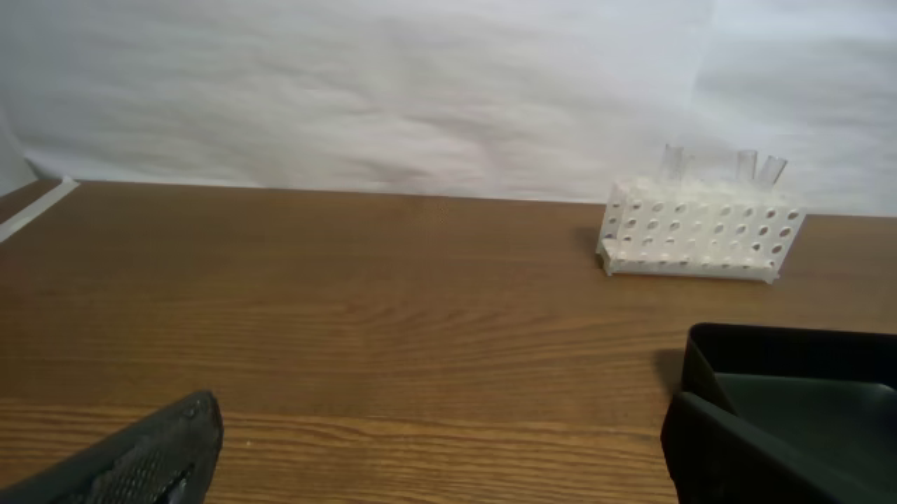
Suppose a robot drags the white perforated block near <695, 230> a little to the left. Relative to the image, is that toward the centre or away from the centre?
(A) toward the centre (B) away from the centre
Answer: A
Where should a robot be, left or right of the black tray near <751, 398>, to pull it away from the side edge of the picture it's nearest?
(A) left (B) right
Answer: A
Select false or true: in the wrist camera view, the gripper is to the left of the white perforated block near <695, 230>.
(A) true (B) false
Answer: A
